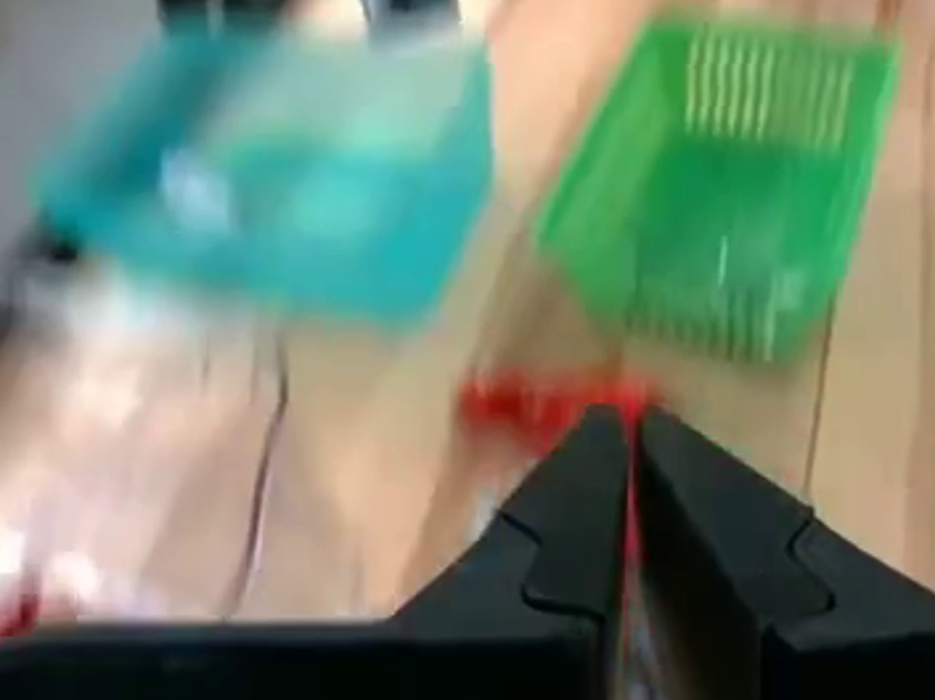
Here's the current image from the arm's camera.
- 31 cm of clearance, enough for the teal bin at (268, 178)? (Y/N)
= Y
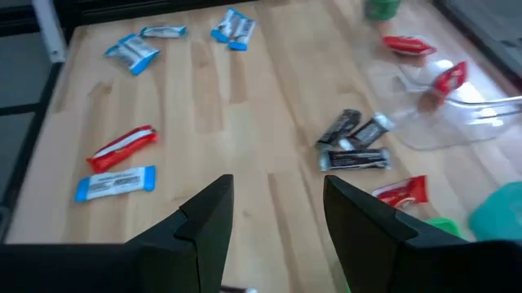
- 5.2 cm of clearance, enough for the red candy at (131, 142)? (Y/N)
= Y
